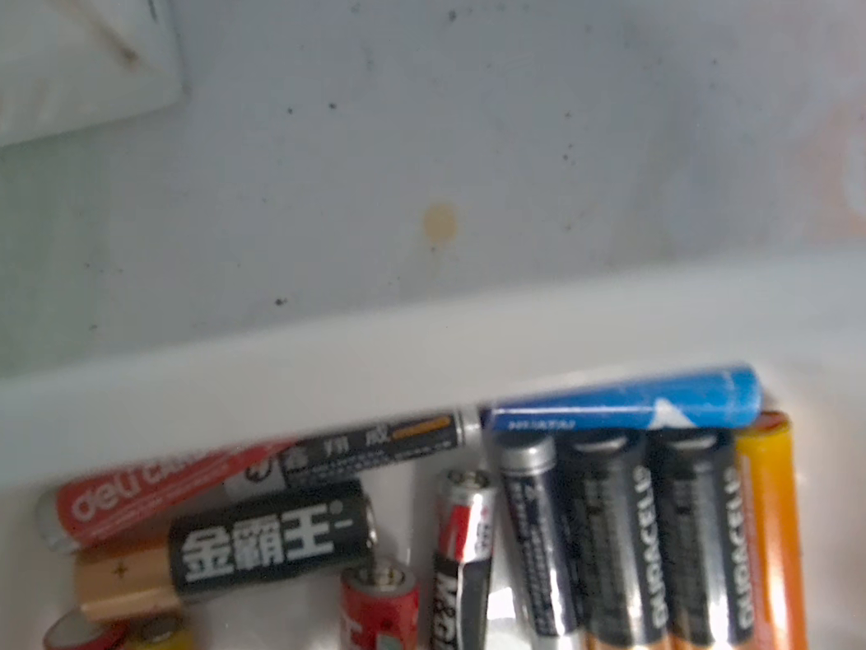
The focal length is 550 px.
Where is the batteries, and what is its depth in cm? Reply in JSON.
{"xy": [619, 568], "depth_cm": 8.7}
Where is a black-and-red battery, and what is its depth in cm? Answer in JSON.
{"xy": [465, 592], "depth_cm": 9.2}
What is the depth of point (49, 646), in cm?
9.2
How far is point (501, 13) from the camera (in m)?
0.084
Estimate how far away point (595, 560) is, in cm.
8.8
